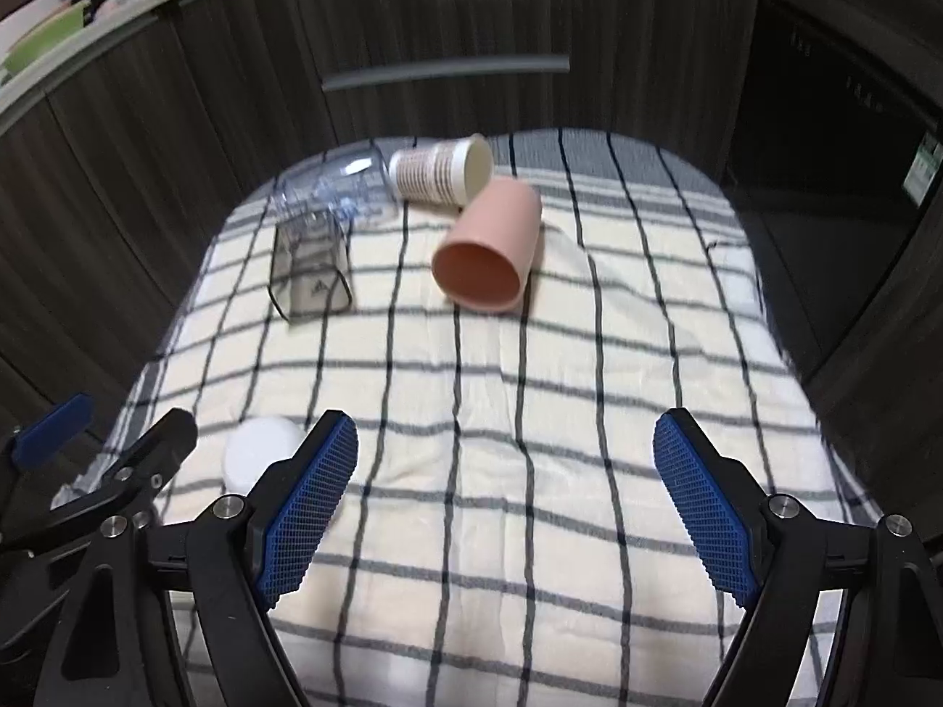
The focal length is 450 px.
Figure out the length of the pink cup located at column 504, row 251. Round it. Somewhere around 12cm.
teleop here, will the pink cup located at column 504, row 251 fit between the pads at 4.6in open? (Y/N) Y
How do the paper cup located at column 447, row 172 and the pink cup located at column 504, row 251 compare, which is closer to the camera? The pink cup is nearer.
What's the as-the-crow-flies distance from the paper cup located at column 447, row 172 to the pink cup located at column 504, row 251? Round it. Around 13cm, point to point.
